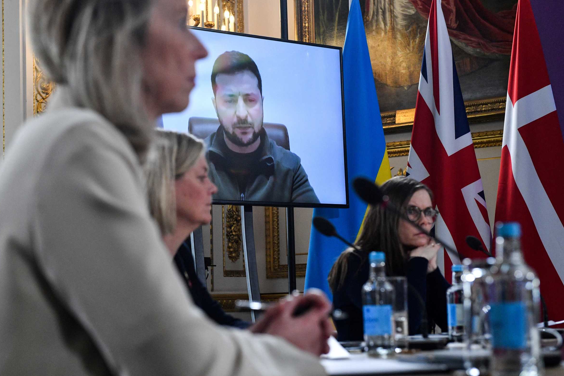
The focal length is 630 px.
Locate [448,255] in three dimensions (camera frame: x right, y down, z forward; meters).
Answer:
(0.99, 0.40, 3.74)

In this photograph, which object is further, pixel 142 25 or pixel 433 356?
pixel 433 356

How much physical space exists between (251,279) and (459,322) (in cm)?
168

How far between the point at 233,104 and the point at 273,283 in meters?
2.21

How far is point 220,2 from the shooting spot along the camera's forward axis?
5449mm

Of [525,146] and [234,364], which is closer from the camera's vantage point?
[234,364]

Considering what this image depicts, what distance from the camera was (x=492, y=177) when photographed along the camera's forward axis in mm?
4565

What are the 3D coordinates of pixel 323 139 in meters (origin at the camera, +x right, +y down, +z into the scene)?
(0.25, -0.29, 3.75)

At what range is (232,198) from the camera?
3315 millimetres

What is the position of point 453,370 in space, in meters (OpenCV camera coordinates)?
(0.31, 0.33, 1.13)

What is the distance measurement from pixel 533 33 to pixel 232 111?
1.83m

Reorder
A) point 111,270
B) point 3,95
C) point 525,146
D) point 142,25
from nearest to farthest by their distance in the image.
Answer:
point 111,270
point 142,25
point 525,146
point 3,95

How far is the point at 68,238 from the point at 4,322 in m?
0.19

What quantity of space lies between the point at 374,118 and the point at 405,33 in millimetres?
1135

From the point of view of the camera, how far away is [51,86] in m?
4.55

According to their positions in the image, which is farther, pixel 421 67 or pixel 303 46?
pixel 421 67

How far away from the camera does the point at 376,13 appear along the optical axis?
5.07 meters

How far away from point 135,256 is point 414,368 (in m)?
0.62

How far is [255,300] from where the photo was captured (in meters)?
3.35

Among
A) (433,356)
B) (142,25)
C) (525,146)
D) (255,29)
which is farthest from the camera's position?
(255,29)

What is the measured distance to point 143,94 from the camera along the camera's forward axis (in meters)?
0.97

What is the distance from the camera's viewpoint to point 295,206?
3.51 meters

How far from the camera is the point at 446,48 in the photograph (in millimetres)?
4097
